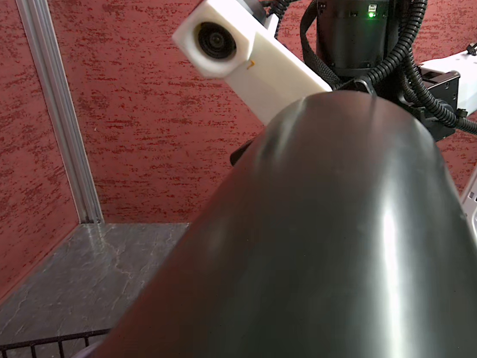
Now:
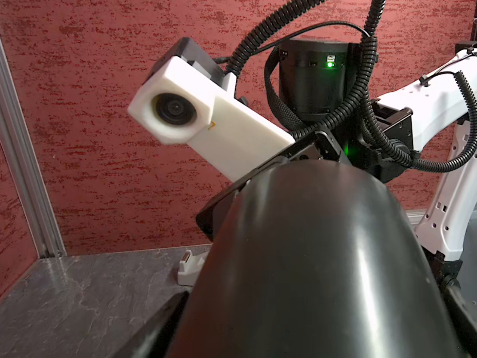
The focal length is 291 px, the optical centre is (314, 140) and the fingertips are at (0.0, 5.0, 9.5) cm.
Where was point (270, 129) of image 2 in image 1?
[307, 74]
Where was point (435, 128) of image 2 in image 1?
out of view
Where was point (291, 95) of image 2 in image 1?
[329, 50]
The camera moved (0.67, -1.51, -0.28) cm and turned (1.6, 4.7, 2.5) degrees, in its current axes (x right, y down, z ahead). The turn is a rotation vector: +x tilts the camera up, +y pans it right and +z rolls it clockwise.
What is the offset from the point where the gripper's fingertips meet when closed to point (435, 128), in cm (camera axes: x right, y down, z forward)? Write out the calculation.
Same point in image 1: out of view, so can't triangulate
Depth ≈ 32.1 cm
Right of the camera = (x − centre x) × depth ÷ focal length = (435 − 314) × 32.1 ÷ 291 = 13.3 cm
Down from the camera = (y − centre y) × depth ÷ focal length = (128 − 140) × 32.1 ÷ 291 = -1.3 cm
Offset = (right, down, depth) − fingertips = (13.3, -1.3, 32.1) − (0.0, 5.0, 9.5) = (13.3, -6.3, 22.6) cm
Between the fingers? no
